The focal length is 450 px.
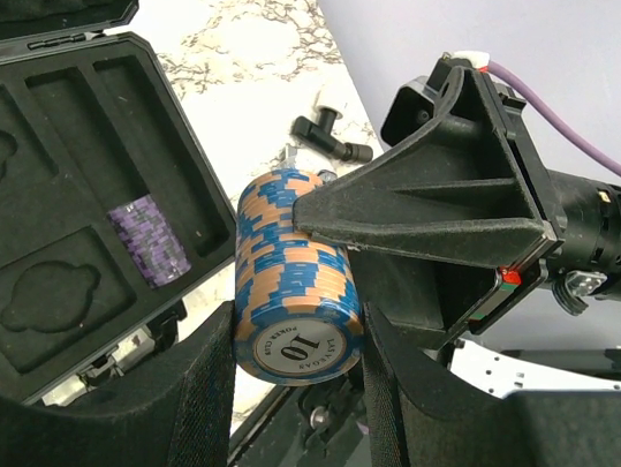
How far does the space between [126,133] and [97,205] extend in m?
0.06

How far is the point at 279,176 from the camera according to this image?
0.589 ft

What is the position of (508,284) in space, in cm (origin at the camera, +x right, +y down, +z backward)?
(7.5, 1.9, -16.7)

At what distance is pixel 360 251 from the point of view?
0.20 metres

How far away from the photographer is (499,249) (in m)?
0.15

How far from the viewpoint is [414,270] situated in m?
0.21

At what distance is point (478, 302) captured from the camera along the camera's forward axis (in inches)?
6.91

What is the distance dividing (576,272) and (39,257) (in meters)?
0.33

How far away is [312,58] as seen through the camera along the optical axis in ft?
2.00

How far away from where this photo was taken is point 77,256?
0.34 m

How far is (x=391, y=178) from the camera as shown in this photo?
16.2 centimetres

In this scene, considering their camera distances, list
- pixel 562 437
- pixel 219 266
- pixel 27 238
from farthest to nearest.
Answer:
1. pixel 219 266
2. pixel 27 238
3. pixel 562 437

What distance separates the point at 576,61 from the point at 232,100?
40.3 centimetres

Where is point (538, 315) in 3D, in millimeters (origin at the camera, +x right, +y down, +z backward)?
(372, 133, -718)

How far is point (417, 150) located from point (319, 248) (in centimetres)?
6.1

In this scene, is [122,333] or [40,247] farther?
[122,333]

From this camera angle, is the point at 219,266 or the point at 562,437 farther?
the point at 219,266

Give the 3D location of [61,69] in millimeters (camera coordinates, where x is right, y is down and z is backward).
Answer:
(-182, -119, -337)

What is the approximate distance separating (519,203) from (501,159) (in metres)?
0.02

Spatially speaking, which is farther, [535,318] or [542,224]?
[535,318]

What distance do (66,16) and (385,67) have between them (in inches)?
17.23

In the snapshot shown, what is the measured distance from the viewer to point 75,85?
1.170ft

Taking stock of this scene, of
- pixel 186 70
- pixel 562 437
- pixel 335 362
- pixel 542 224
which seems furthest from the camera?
pixel 186 70
